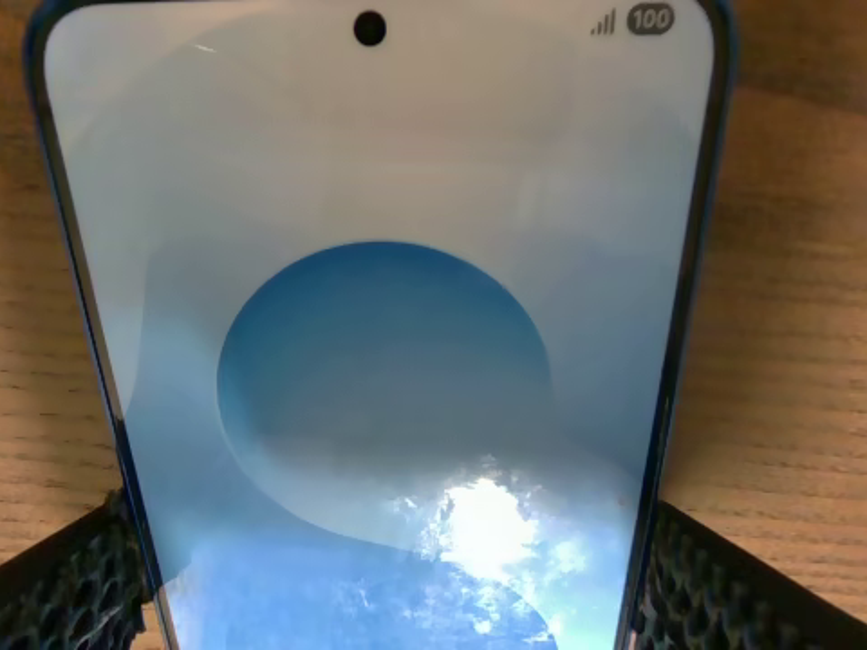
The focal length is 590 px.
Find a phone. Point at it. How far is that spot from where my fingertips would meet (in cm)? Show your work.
Where the fingertips would meet: at (385, 533), depth ≈ 9.5 cm
Phone: at (383, 183), depth ≈ 6.5 cm
Ahead = object depth - fingertip depth = 6.5 - 9.5 = -3.0 cm
Right of the fingertips ≈ 0.0 cm
Down from the fingertips ≈ -4.9 cm
Straight-line distance = sqrt(ahead^2 + right^2 + down^2) = sqrt((-3.0)^2 + 0.0^2 + (-4.9)^2) = 5.7 cm
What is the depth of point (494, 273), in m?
0.069
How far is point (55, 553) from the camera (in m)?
0.073
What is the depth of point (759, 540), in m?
0.096
